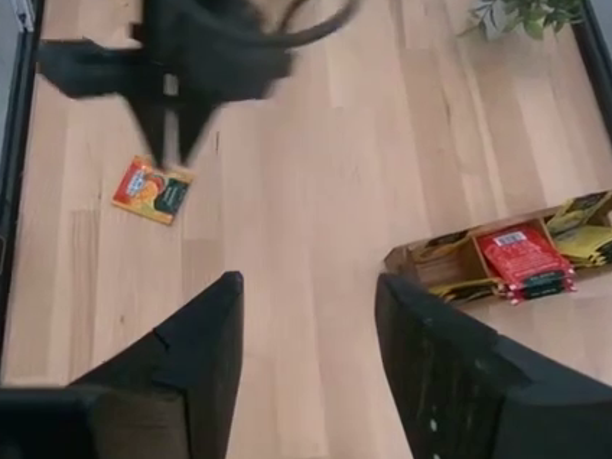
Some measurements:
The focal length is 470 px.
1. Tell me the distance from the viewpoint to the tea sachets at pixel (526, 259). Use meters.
Its depth is about 0.483 meters.
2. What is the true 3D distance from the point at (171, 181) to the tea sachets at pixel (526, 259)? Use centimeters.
Straight line: 38.7 centimeters.
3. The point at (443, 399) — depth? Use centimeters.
Estimated at 7.8 centimeters.
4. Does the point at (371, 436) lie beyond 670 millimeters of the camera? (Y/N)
N
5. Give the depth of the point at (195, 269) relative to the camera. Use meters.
0.507 meters.
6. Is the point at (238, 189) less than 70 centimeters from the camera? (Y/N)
Y
